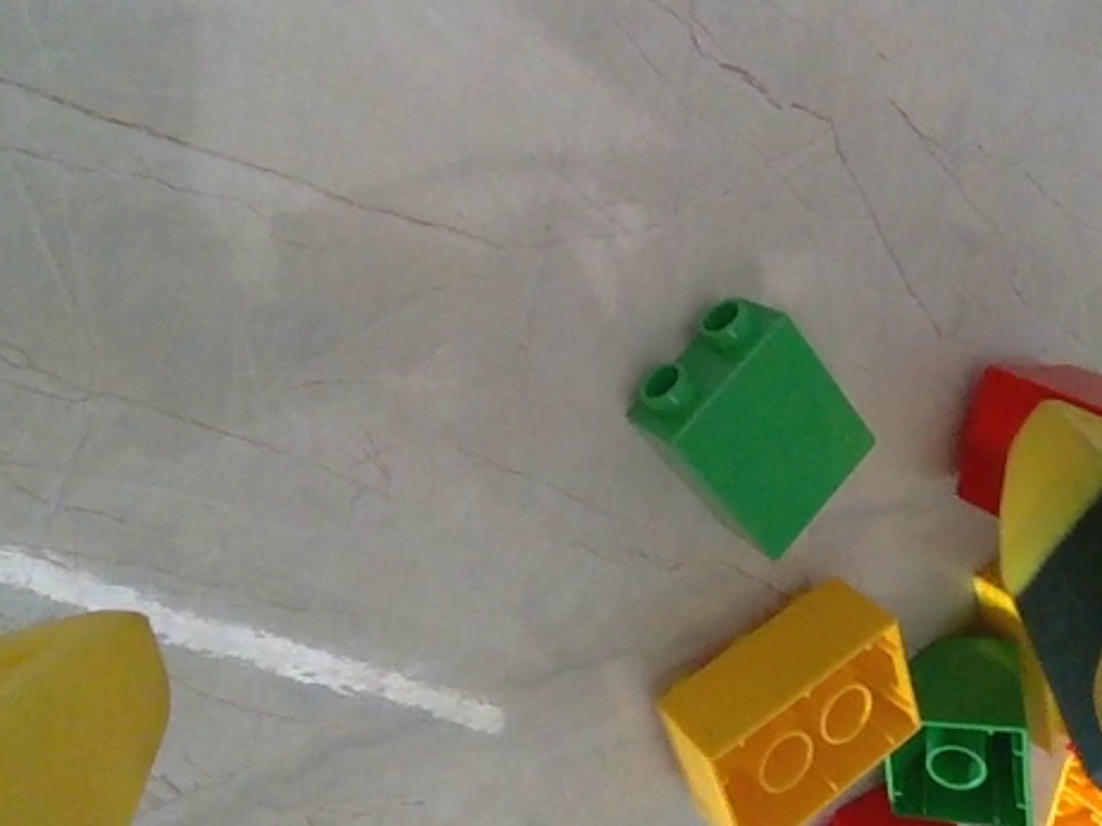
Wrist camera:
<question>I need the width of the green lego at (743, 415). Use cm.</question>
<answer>4.0 centimeters</answer>
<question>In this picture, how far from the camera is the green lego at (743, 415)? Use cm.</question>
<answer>16.5 centimeters</answer>
